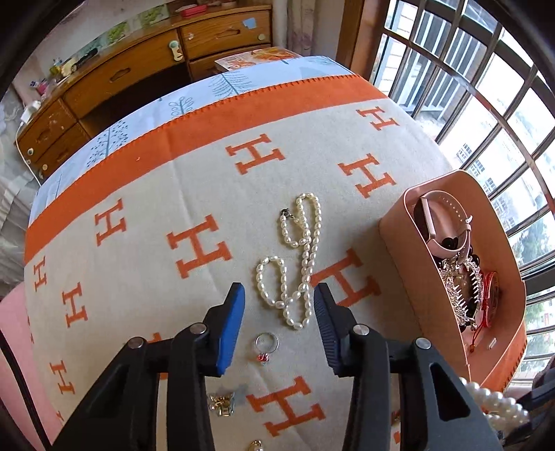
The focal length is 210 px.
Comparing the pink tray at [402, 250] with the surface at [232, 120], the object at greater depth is the surface at [232, 120].
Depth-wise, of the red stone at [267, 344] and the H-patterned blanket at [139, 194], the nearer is the red stone.
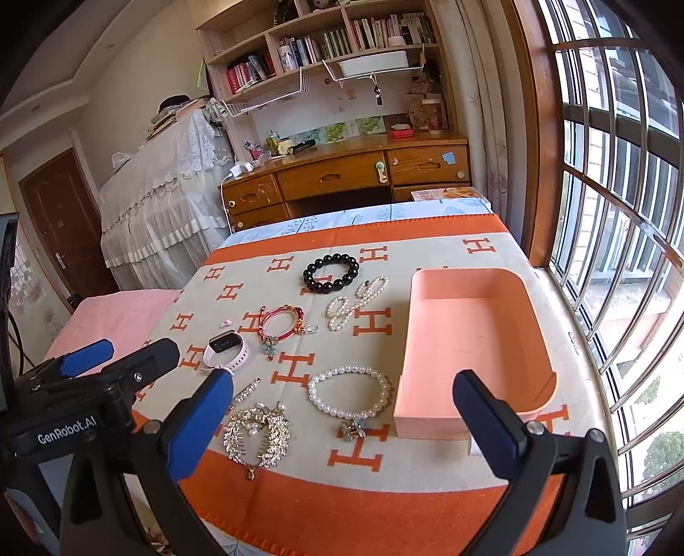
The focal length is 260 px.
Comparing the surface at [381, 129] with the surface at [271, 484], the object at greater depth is the surface at [381, 129].
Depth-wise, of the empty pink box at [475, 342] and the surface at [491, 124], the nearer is the empty pink box at [475, 342].
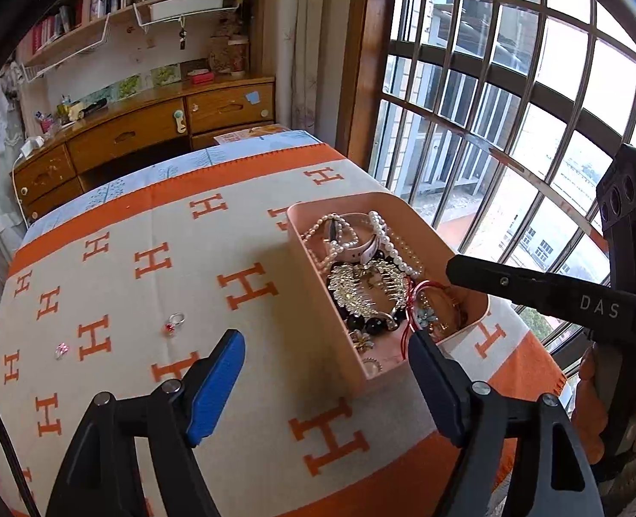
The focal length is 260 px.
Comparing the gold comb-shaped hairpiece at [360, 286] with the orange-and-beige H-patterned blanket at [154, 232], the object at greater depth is the orange-and-beige H-patterned blanket.
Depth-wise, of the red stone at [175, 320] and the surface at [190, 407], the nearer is the surface at [190, 407].
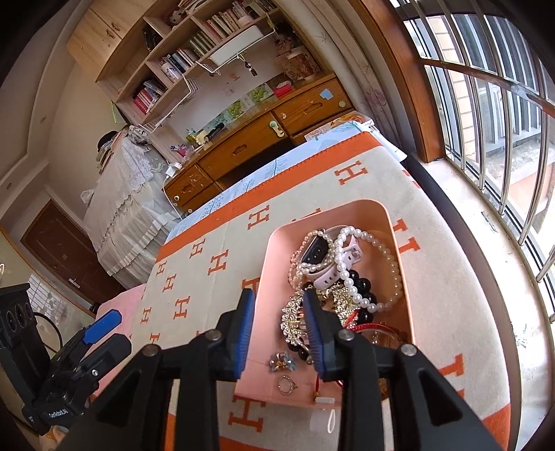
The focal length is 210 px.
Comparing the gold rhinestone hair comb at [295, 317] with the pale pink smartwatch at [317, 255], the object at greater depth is the pale pink smartwatch.
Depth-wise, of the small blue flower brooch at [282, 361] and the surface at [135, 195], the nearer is the small blue flower brooch at [282, 361].
